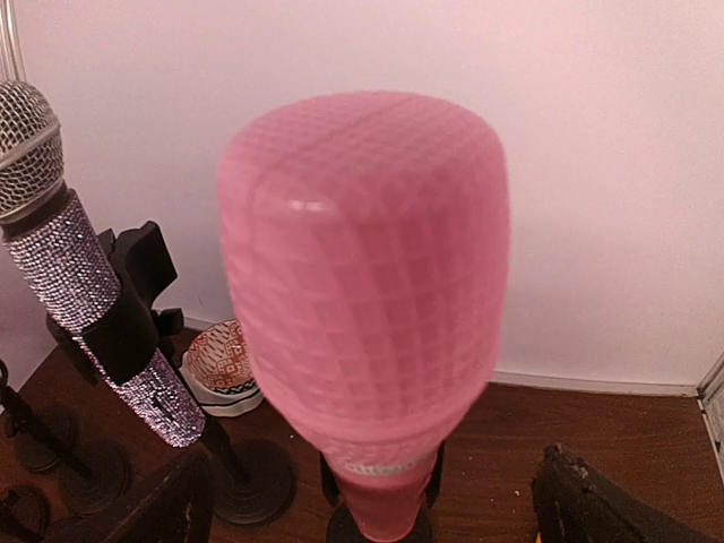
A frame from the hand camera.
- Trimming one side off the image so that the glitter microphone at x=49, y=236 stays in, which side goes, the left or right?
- right
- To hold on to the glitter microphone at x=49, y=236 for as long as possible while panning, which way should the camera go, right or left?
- left
